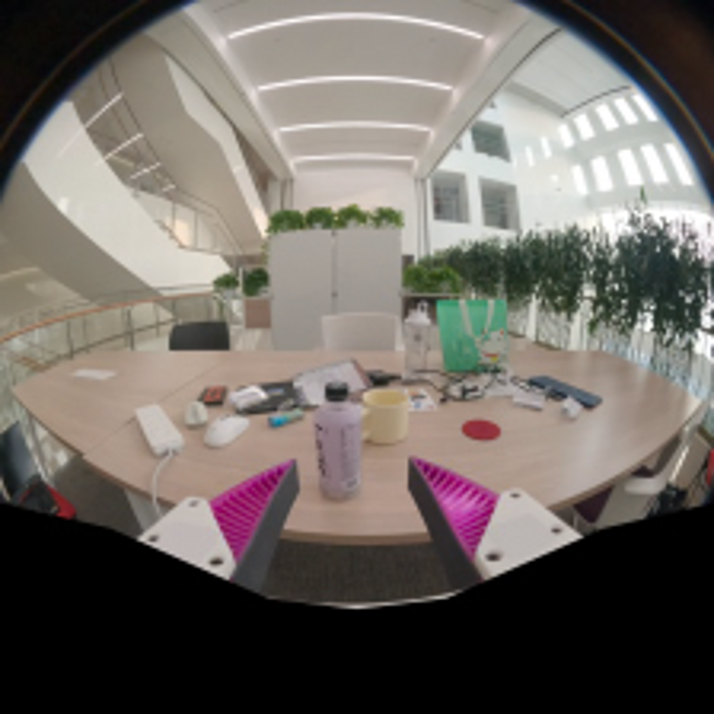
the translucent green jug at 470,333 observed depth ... 91.9 centimeters.
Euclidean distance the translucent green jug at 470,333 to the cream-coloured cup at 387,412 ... 55.9 centimeters.
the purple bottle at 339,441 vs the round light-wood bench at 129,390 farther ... The round light-wood bench.
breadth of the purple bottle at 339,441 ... 5.8 centimeters.
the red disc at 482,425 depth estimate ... 57.0 centimeters.
